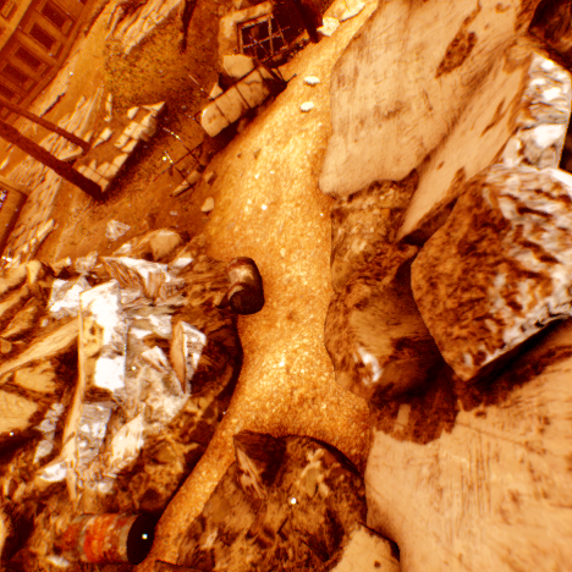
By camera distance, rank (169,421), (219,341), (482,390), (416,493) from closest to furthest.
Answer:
(482,390), (416,493), (169,421), (219,341)

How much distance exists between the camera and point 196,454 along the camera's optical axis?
518cm

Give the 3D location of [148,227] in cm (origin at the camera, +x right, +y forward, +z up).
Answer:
(-357, 1086, 148)

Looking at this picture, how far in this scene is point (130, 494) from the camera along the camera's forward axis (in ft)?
17.2

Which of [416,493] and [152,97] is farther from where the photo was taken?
[152,97]

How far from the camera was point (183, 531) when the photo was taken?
4.77 metres

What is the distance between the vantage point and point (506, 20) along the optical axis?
406cm

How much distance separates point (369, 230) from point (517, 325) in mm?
2709

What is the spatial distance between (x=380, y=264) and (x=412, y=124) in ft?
6.66

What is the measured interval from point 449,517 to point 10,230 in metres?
25.6

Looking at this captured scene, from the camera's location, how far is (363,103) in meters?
5.62

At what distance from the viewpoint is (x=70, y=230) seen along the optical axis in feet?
49.8

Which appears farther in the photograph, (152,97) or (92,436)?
(152,97)

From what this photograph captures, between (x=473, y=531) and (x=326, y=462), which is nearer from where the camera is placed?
(x=473, y=531)

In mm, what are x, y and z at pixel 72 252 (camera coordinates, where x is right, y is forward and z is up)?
(-7074, 13971, 1051)

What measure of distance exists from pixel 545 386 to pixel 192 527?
441cm

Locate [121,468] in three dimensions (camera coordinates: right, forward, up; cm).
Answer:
(-219, 525, -246)

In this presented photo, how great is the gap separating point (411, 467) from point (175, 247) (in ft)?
23.1

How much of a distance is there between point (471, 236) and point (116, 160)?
14373 mm

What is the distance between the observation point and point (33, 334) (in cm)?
923

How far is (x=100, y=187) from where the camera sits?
14.3 metres

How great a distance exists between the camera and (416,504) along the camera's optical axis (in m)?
2.86

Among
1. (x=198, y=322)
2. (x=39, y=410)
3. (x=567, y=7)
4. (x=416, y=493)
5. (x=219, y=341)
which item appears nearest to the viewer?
(x=416, y=493)
